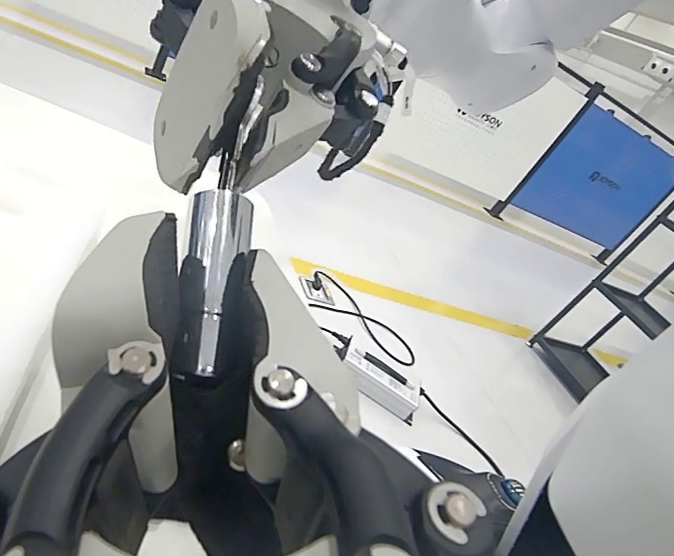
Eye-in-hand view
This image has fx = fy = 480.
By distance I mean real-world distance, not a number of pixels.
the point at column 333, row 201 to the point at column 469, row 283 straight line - 32.5 inches.
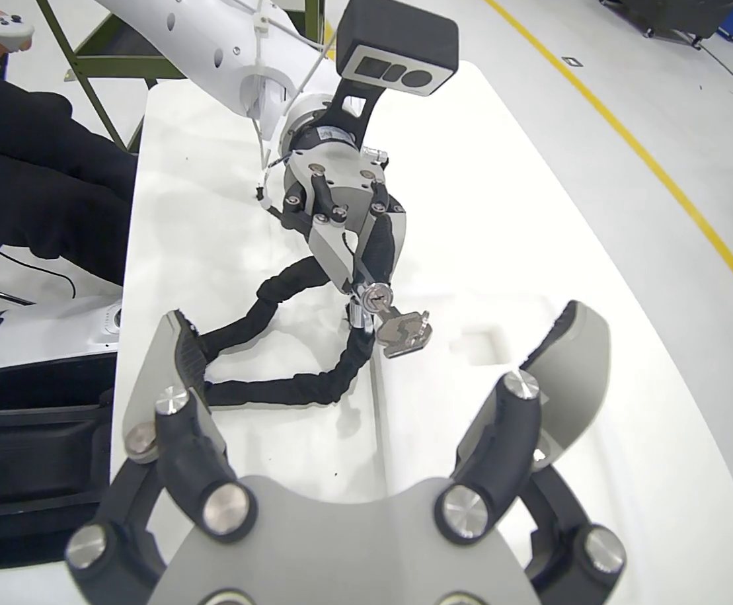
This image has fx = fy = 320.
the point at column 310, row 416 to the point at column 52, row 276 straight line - 32.7 inches.
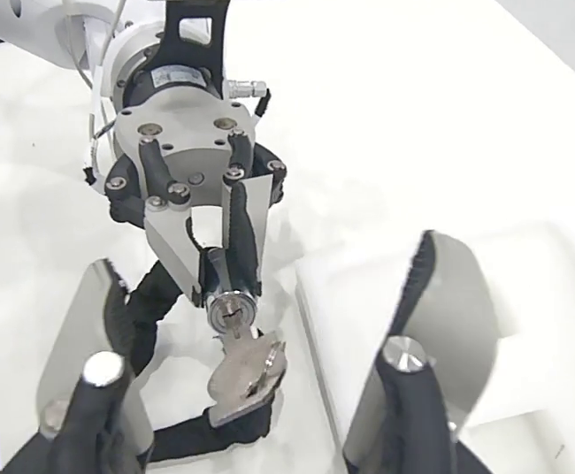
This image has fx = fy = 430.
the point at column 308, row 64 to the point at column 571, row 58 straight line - 50.4 inches.
